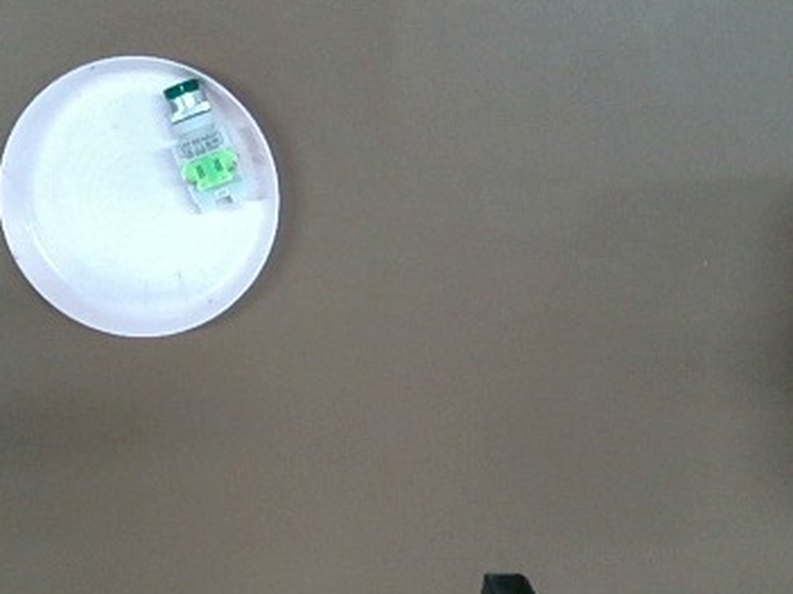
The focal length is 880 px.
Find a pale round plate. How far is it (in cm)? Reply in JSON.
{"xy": [109, 238], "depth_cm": 59.6}
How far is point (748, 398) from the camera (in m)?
0.609
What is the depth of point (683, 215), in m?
0.587
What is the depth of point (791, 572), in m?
0.632
